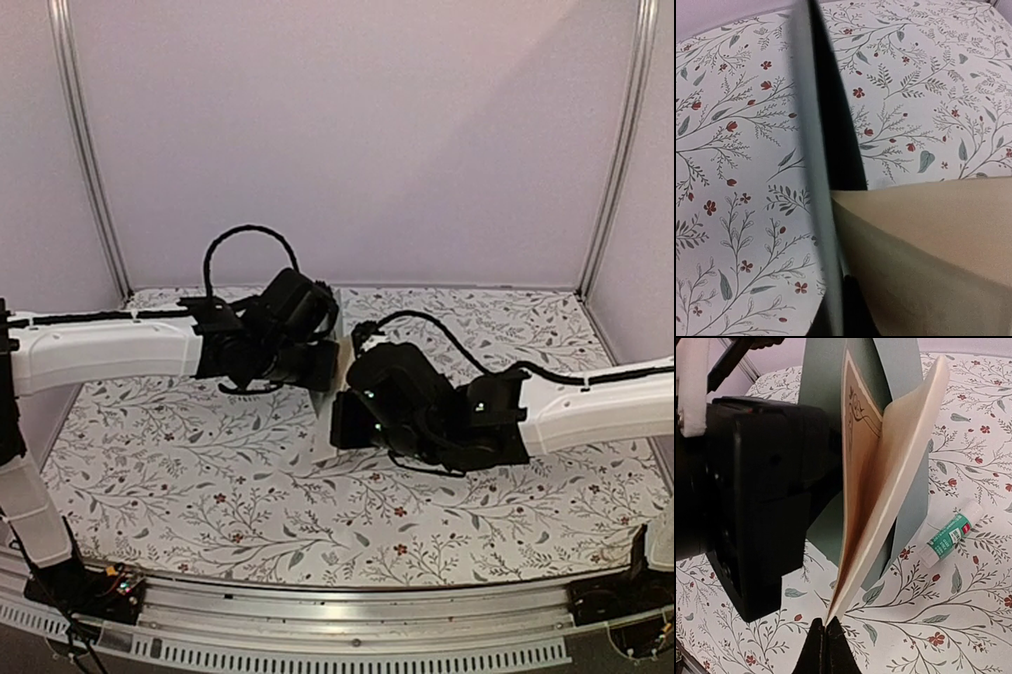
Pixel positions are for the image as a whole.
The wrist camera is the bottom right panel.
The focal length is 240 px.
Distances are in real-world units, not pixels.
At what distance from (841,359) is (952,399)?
1.061 ft

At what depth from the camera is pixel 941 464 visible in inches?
11.83

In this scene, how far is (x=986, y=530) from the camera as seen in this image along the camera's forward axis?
24.2 cm

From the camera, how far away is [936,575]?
24.2 centimetres

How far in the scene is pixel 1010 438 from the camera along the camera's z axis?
0.918 feet

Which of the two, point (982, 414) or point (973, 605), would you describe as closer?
point (973, 605)

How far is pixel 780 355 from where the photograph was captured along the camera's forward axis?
22.69 inches

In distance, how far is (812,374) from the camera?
0.098m

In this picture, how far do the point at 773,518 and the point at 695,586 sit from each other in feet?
1.302

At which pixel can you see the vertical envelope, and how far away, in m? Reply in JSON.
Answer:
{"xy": [821, 380], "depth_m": 0.102}

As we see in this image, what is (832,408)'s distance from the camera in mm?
113

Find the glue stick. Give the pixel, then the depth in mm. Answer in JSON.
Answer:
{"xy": [951, 534], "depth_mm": 230}

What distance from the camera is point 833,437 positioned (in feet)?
0.360

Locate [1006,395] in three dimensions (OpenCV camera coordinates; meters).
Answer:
(0.281, -0.186, 0.314)

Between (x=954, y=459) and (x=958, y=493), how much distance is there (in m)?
0.053

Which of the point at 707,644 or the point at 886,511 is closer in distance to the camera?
the point at 886,511

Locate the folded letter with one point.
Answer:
(898, 457)

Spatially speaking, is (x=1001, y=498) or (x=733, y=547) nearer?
(x=733, y=547)

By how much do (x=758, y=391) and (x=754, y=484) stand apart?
65.9 centimetres

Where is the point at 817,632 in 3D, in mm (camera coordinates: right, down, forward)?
(-9, 46, 78)
